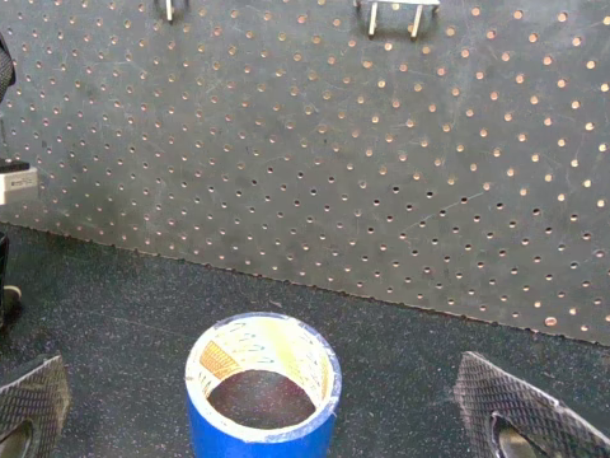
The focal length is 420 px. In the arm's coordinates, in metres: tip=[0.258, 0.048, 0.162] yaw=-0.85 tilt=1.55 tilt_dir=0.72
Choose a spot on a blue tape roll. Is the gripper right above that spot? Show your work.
Blue tape roll: at (264, 381)
Spot straight below the gripper: below the image
Error right in the image ≈ 0.009 m
Error up in the image ≈ 0.131 m
Image right, in the arm's axes = (cos(yaw), sin(yaw)) = (cos(-0.85), sin(-0.85)) = (0.660, -0.751)
Image up, in the arm's axes = (-sin(yaw), cos(yaw)) = (0.751, 0.660)
Move = error right × image right + error up × image up = 0.009 × (0.660, -0.751) + 0.131 × (0.751, 0.660) = (0.104, 0.080) m
Goal = tip + move = (0.258, 0.048) + (0.104, 0.080) = (0.362, 0.128) m
Distance to move = √(0.104² + 0.080²) = 0.131 m
Lined up (within 0.02 m)? 0.131 ≥ 0.02, so no
